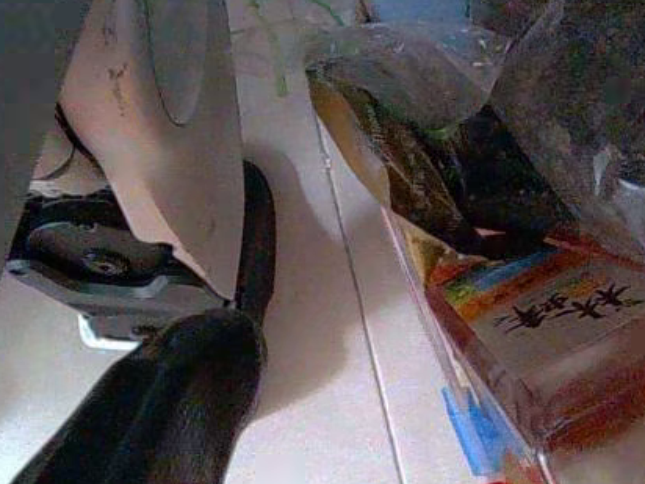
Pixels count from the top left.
[INFO] farthest of point x=140, y=104 and point x=215, y=353: Point x=140, y=104.
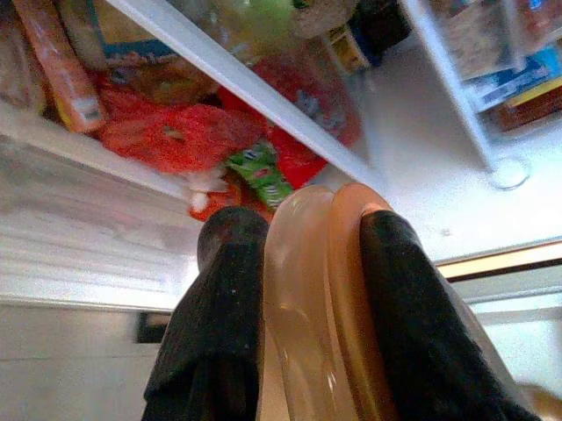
[INFO] farthest of point x=380, y=202 and point x=474, y=189: Point x=474, y=189.
